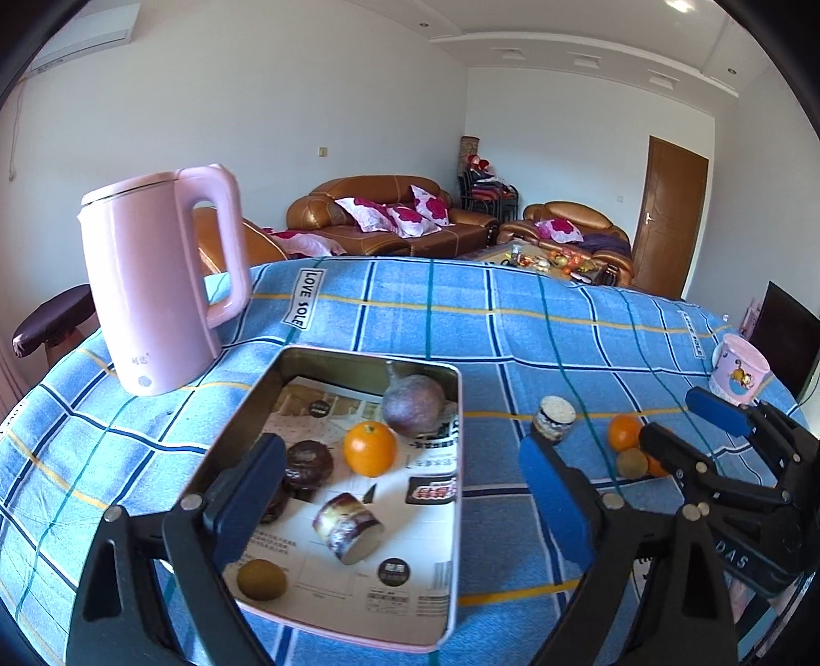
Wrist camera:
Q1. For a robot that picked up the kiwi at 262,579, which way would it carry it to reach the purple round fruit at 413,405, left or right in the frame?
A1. right

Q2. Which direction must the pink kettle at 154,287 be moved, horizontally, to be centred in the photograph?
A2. right

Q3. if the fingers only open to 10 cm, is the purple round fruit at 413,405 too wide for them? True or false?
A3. False.

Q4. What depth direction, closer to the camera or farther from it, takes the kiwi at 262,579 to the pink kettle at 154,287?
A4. farther

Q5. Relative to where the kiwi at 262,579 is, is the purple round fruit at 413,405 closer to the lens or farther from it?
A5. farther

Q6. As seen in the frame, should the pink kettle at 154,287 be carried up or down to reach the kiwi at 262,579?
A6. down

